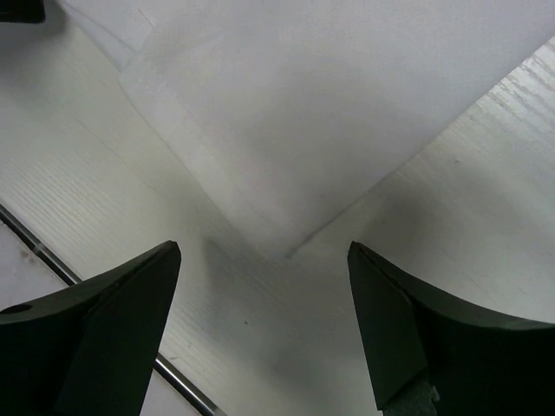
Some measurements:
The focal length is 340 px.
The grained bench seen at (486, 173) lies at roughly 0.124 m from the camera.
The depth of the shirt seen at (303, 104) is 0.138 m.
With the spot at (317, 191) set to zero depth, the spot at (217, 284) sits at 0.035 m.
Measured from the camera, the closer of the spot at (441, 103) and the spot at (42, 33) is the spot at (441, 103).
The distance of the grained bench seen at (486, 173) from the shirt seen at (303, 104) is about 0.074 m.
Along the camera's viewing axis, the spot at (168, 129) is 0.163 m out.
